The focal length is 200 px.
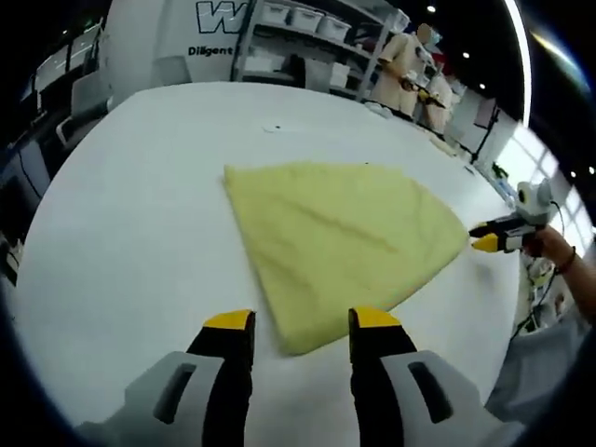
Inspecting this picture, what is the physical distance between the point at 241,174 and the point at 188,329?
18.3 cm

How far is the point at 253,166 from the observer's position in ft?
0.84

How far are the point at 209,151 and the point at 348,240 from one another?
0.23m

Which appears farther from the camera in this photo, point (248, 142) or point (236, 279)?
point (248, 142)

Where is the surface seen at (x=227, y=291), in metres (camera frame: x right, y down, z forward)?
(-0.058, 0.052, 0.139)

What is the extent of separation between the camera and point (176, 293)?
4.83 inches

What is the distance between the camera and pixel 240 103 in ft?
1.46

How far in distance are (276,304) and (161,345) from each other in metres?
0.10

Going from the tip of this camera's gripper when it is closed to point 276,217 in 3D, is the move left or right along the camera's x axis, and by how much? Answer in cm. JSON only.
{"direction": "left", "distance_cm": 2.3}

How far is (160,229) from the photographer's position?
0.504ft

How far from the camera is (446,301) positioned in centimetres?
18.1

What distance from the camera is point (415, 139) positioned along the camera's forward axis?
78.4 cm

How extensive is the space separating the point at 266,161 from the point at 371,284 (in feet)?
0.69

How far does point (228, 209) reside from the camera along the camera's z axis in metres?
0.19

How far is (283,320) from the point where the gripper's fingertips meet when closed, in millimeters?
23

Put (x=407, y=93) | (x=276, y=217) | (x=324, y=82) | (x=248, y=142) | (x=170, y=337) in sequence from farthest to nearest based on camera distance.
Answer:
(x=324, y=82), (x=407, y=93), (x=248, y=142), (x=276, y=217), (x=170, y=337)

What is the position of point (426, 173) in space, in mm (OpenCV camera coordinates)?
(341, -138, 457)

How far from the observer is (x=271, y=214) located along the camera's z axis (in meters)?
0.20

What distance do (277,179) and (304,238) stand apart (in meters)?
0.10

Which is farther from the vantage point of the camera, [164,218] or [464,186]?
[464,186]

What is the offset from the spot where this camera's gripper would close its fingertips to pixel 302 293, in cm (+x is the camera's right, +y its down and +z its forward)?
(0.2, 0.4, 2.2)

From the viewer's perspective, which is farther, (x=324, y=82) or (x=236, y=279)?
(x=324, y=82)

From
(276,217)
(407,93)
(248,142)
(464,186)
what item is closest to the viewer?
(276,217)

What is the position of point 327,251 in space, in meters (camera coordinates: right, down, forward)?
(0.023, 0.026, 0.181)

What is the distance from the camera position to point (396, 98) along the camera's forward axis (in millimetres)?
1100

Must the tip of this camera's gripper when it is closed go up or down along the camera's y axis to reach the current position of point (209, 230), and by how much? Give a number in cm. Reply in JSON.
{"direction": "up", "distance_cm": 4.4}

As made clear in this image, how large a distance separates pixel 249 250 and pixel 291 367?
10.2cm
